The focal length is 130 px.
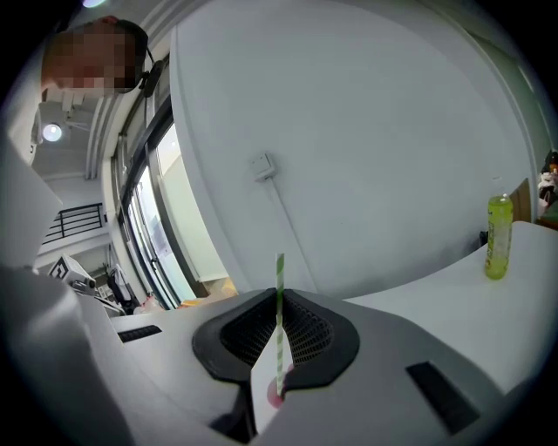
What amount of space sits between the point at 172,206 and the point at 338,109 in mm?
1494

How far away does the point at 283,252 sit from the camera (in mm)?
490

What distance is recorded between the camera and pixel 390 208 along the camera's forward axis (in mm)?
349

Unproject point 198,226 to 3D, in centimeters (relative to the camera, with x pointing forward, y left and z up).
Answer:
(99.3, 68.0, -2.9)

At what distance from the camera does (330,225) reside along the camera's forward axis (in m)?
0.420

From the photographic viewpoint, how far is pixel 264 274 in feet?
1.760

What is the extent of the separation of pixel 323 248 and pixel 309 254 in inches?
2.19

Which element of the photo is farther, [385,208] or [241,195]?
[241,195]

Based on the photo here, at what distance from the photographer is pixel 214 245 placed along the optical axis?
572 millimetres

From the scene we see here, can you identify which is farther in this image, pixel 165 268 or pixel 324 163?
pixel 165 268

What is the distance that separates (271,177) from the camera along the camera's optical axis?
1.478 feet

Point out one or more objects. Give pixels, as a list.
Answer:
- cup [273, 397]
- straw [279, 331]

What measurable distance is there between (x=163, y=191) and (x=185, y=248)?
26.18 inches

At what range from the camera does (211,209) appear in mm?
543

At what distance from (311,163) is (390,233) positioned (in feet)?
1.163

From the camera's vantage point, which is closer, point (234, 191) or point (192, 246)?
point (234, 191)

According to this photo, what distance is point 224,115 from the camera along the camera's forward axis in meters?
0.453

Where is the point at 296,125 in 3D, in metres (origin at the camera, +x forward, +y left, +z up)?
(0.388, -0.056, 0.337)
